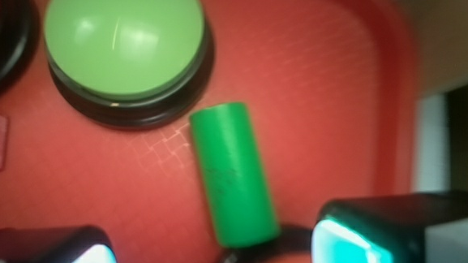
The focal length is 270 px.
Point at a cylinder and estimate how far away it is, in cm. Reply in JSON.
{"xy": [234, 174], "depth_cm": 11.5}
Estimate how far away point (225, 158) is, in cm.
11.7
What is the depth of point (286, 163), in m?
0.152
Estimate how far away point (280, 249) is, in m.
0.119
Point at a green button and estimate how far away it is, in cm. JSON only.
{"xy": [124, 29], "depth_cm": 11.3}
